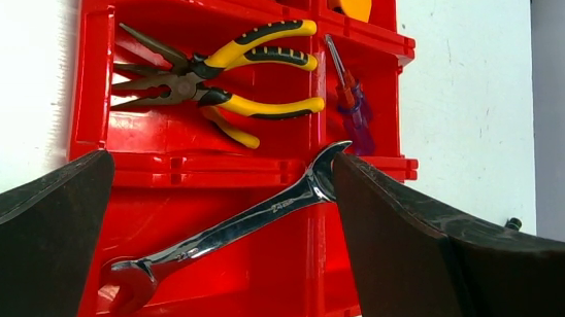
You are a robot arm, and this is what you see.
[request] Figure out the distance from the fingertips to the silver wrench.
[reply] 18.5 cm.
